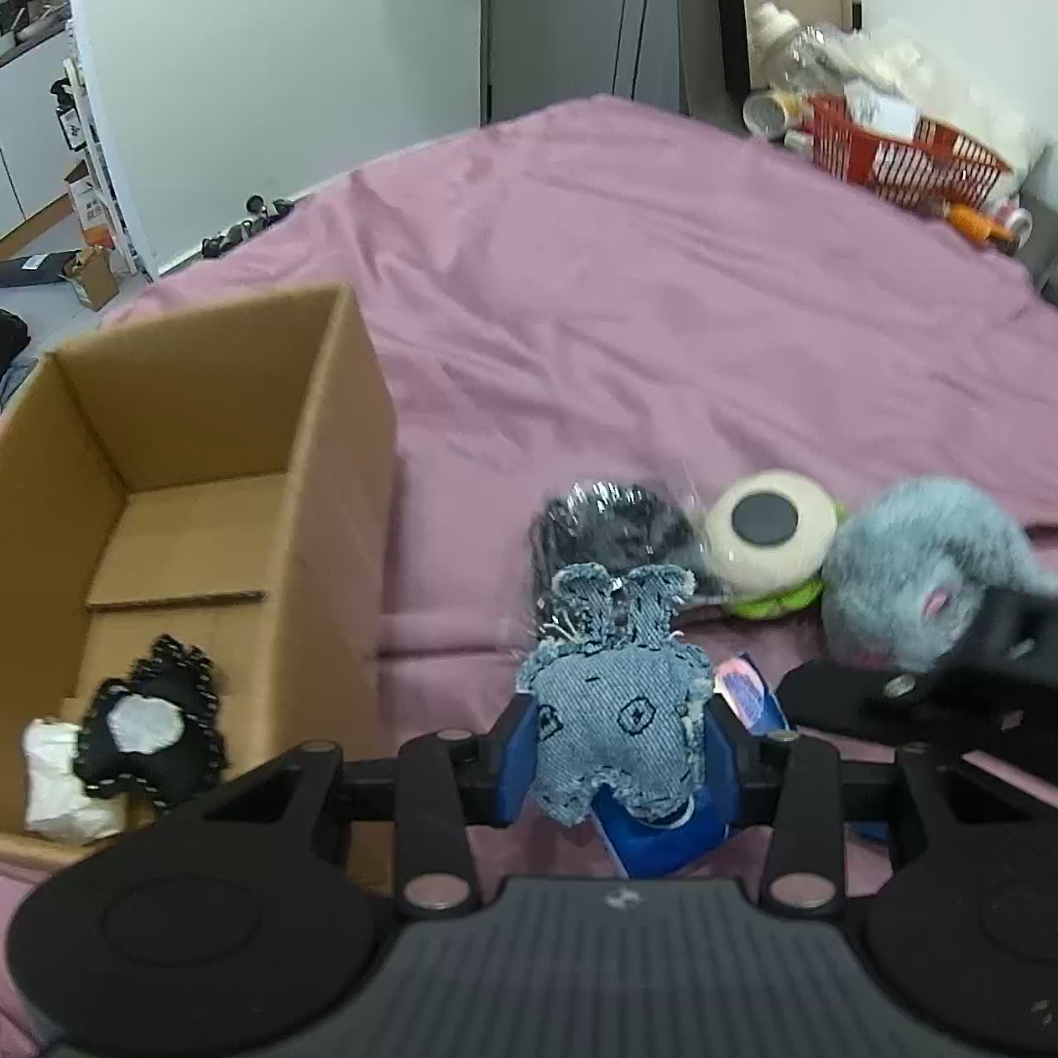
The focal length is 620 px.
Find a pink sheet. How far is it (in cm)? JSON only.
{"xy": [602, 285], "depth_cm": 33.0}
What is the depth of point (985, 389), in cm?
30.7
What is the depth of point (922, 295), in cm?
36.0
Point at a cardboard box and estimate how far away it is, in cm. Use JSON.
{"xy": [192, 475], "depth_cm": 23.6}
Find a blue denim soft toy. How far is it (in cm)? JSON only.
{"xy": [621, 690], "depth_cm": 13.9}
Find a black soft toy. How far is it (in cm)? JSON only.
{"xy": [159, 740], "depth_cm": 15.1}
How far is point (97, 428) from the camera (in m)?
0.199
